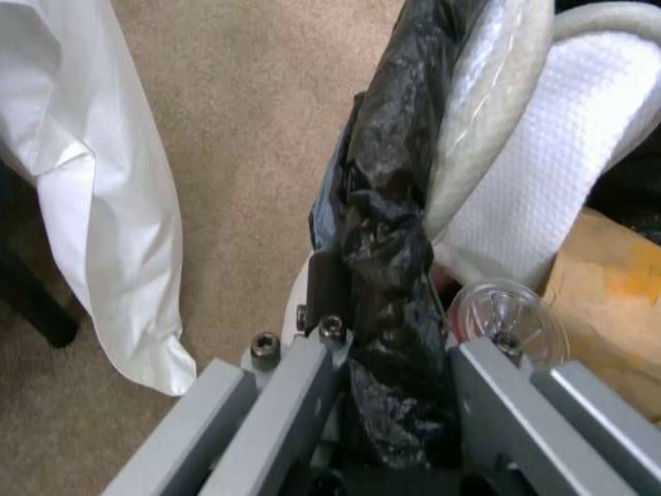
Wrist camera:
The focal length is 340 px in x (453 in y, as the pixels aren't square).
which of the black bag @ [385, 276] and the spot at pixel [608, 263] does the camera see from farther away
The spot at pixel [608, 263]
